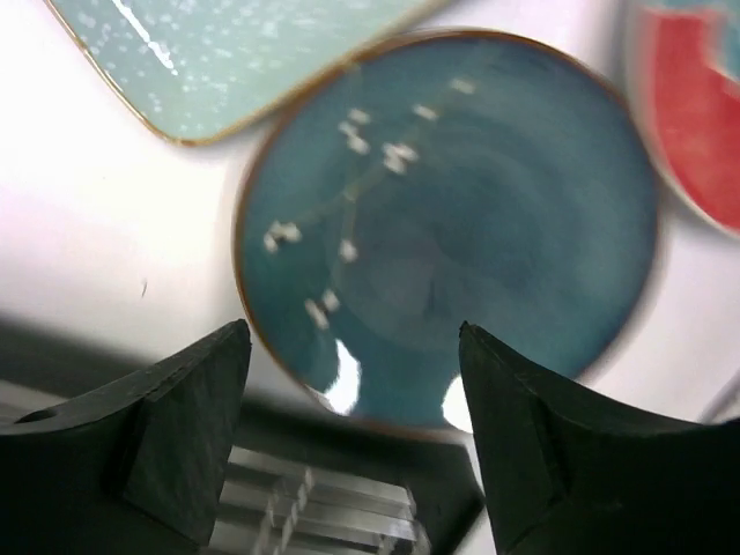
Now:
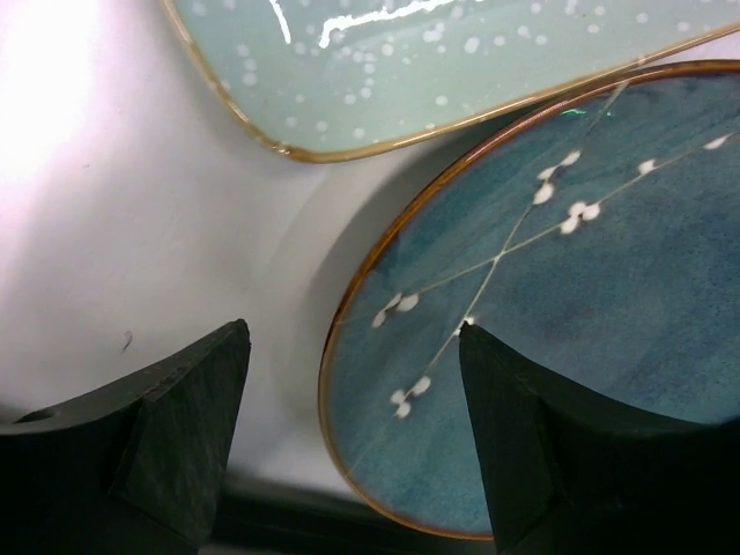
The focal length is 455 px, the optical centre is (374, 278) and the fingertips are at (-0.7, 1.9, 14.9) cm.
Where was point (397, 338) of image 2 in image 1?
[294, 261]
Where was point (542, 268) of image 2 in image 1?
[393, 202]
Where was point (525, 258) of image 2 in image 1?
[374, 195]
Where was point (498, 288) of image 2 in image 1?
[365, 221]
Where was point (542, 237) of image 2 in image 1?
[380, 177]
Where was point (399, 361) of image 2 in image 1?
[302, 278]
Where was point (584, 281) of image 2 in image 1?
[434, 209]
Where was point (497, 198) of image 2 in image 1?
[322, 150]
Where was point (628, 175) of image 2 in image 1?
[411, 120]
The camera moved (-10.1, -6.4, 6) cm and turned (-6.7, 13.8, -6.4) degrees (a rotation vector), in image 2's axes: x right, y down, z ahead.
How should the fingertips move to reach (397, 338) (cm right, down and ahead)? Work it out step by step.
Match in image 1: (294, 261)
Lens distortion: small
Corrected for the turn = (294, 261) rotated by (6.7, -13.8, 6.4) degrees = (178, 188)
Disparity in x = 178 - 397 = -219 px
Pixels from centre = 178 - 374 = -196 px
Depth = (focal length * move right - pixels from centre * move ahead) / disparity = (455 * (-10.1) - (-196) * 6) / (-219) = (-4595.5 - (-1176)) / (-219) = -3419.5 / (-219) = 15.6 cm
Right of the camera = (x - centre x) * depth / focal length = (397 - 374) * 15.6 / 455 = 0.8 cm
Down from the camera = (y - centre y) * depth / focal length = (338 - 278) * 15.6 / 455 = 2.1 cm
From the fingertips = (right, down, depth) - fingertips = (0.8, 2.1, 15.6) - (-0.7, 1.9, 14.9) = (1.5, 0.2, 0.7) cm
Would closing now pinch that exact spot? yes
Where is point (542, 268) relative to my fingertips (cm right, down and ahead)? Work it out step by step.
Match in image 1: (393, 202)
Lens distortion: small
Corrected for the turn = (393, 202) rotated by (6.7, -13.8, 6.4) degrees = (293, 140)
Disparity in x = 293 - 542 = -249 px
Pixels from centre = 293 - 374 = -81 px
Depth = (focal length * move right - pixels from centre * move ahead) / disparity = (455 * (-10.1) - (-81) * 6) / (-249) = (-4595.5 - (-486)) / (-249) = -4109.5 / (-249) = 16.5 cm
Right of the camera = (x - centre x) * depth / focal length = (542 - 374) * 16.5 / 455 = 6.1 cm
Down from the camera = (y - centre y) * depth / focal length = (268 - 278) * 16.5 / 455 = -0.4 cm
From the fingertips = (right, down, depth) - fingertips = (6.1, -0.4, 16.5) - (-0.7, 1.9, 14.9) = (6.8, -2.3, 1.6) cm
Would closing now pinch that exact spot? no
